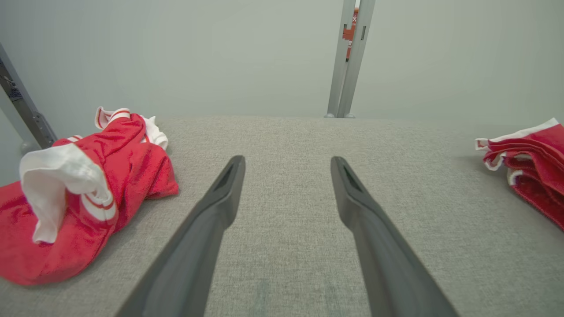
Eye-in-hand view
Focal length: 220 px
<question>Please report the distance between the lens and the spot at column 305, row 299. In m, please. No need to be exact. Answer in a sentence.</question>
<answer>The distance between the lens and the spot at column 305, row 299 is 0.15 m.</answer>
<question>How far apart are the spot at column 47, row 104 and the spot at column 276, row 300 in real space, point to point, in m? No need to be exact. Answer in a sentence.</question>
<answer>The distance from the spot at column 47, row 104 to the spot at column 276, row 300 is 0.95 m.</answer>
<question>Less than 0.36 m between the lens and the spot at column 107, row 73? Return a boolean.</question>
<answer>False</answer>
<question>Would the spot at column 276, row 300 be farther from the viewpoint than the spot at column 183, row 153? Return a boolean.</question>
<answer>False</answer>
<question>What is the depth value of the spot at column 47, row 104, in m? No need to be exact. Answer in a sentence.</question>
<answer>The spot at column 47, row 104 lies at roughly 0.66 m from the camera.</answer>
<question>How far from the camera would you say the spot at column 46, row 264 is, in m? No need to be exact. Answer in a sentence.</question>
<answer>The spot at column 46, row 264 lies at roughly 0.14 m from the camera.</answer>
<question>What's the length of the vector from the spot at column 305, row 299 to the spot at column 107, row 73, in m? No need to be exact. Answer in a sentence.</question>
<answer>The distance separating the spot at column 305, row 299 and the spot at column 107, row 73 is roughly 0.78 m.</answer>
